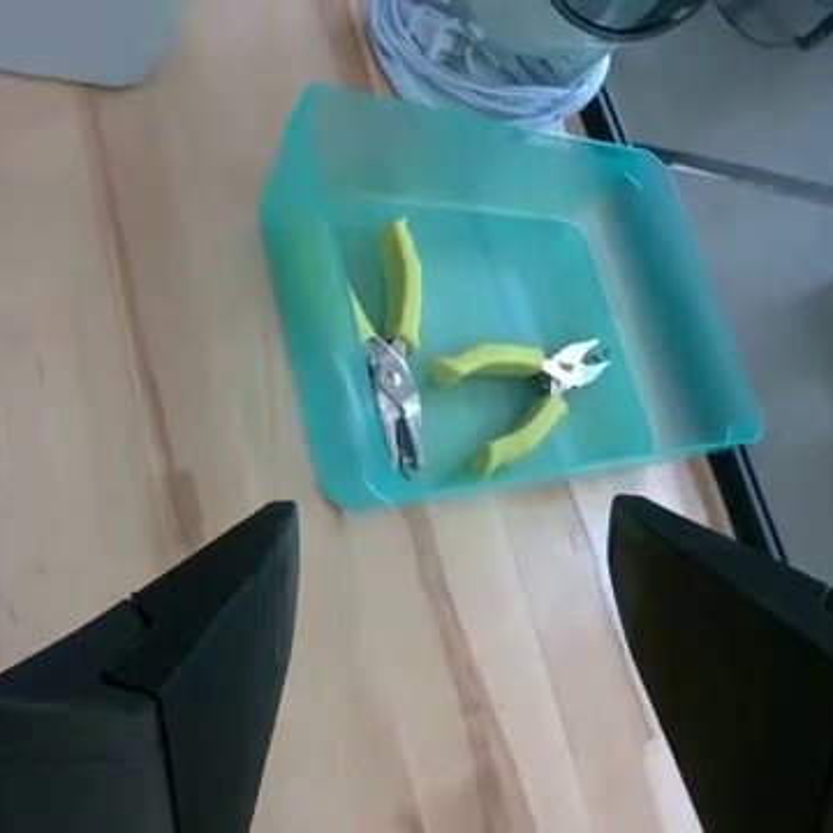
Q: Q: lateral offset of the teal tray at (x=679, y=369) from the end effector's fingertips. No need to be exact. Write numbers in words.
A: One hundred sixty millimetres right.
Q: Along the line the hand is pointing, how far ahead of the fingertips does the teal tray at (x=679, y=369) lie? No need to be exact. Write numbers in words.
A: Three hundred forty-six millimetres.
